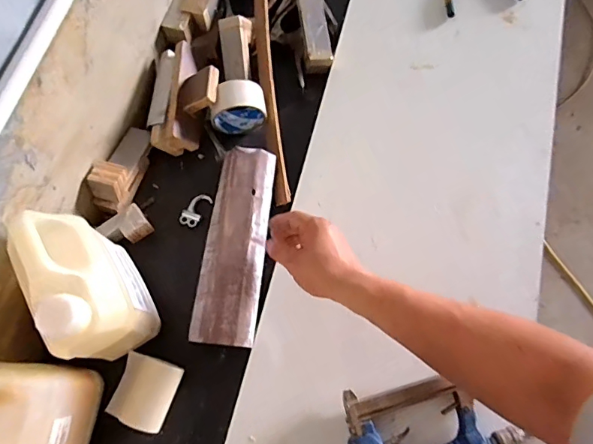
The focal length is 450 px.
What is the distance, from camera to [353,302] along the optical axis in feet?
1.594

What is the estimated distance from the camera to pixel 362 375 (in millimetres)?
640

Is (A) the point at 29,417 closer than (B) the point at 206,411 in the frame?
Yes

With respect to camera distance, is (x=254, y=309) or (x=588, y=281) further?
(x=588, y=281)

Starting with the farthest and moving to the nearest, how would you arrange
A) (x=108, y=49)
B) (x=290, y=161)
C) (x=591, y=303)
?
(x=591, y=303)
(x=290, y=161)
(x=108, y=49)

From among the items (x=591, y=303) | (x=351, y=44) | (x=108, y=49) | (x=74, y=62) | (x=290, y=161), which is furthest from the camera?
(x=591, y=303)

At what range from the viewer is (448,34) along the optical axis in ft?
2.576

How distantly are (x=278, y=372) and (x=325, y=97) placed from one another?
0.438 metres

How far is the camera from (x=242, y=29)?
709 mm

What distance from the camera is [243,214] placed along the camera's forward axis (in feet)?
2.055

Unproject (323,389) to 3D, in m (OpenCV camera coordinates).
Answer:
(0.037, 0.236, 0.626)

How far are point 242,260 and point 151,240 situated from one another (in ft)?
0.534

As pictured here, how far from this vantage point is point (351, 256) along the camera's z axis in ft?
1.718

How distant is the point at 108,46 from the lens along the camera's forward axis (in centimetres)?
59.3

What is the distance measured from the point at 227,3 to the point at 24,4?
0.412 metres

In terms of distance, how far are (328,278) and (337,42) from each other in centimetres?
46.5

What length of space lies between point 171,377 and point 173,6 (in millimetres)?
582

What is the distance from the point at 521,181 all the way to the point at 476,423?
0.363 m

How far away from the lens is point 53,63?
1.637ft

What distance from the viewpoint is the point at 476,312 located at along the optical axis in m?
0.432

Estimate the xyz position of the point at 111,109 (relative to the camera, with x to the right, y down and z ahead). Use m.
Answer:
(-0.268, -0.163, 0.646)

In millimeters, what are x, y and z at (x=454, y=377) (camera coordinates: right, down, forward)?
(158, 155, 444)

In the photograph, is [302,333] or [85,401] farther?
[302,333]
